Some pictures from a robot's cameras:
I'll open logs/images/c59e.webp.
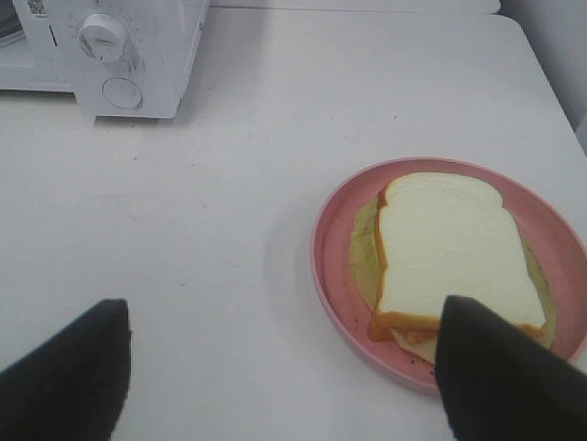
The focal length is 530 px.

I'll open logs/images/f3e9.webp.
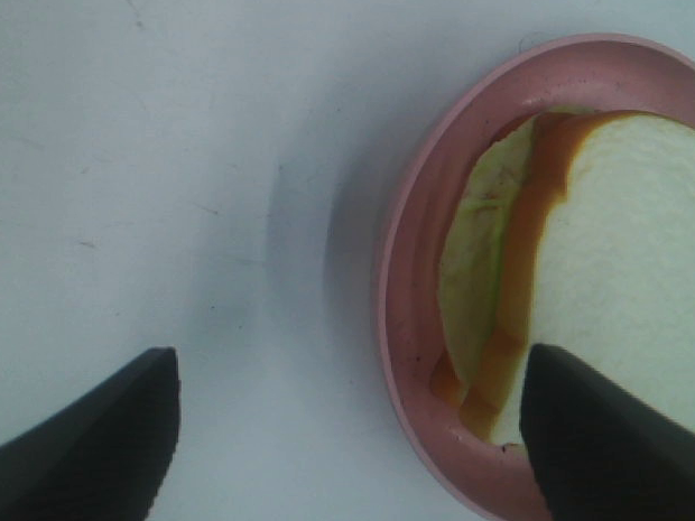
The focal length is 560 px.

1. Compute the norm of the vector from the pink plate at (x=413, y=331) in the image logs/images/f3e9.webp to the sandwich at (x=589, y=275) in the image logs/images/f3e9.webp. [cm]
7.1
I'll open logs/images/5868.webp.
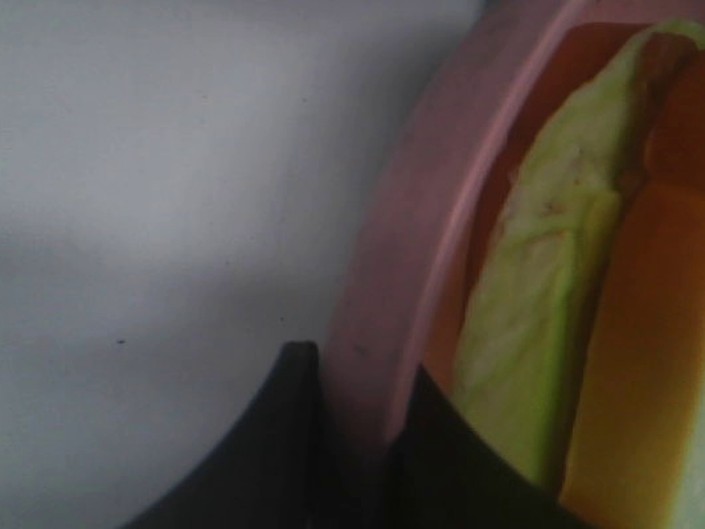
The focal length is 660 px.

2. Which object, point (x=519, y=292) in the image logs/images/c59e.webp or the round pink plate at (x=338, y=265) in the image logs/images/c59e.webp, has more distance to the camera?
round pink plate at (x=338, y=265) in the image logs/images/c59e.webp
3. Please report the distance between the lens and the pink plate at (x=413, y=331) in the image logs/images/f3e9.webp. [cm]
23.3
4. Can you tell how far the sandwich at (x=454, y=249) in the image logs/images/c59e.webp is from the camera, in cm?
38.0
